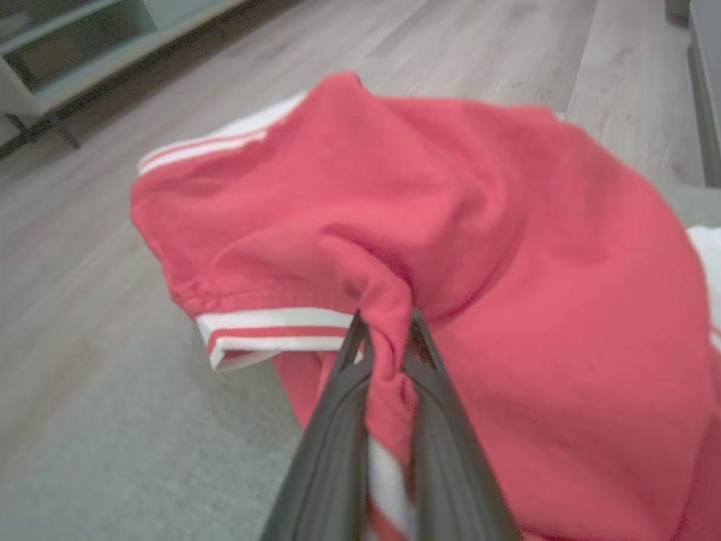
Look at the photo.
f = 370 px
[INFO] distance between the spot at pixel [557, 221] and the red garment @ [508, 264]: 22 millimetres
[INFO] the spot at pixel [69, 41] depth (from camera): 1406 millimetres
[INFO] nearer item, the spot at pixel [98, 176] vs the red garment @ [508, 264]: The red garment @ [508, 264]
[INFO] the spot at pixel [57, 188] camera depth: 1179 millimetres
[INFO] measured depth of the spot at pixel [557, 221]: 114 millimetres
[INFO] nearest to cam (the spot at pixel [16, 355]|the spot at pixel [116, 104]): The spot at pixel [16, 355]
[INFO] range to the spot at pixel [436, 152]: 124 millimetres
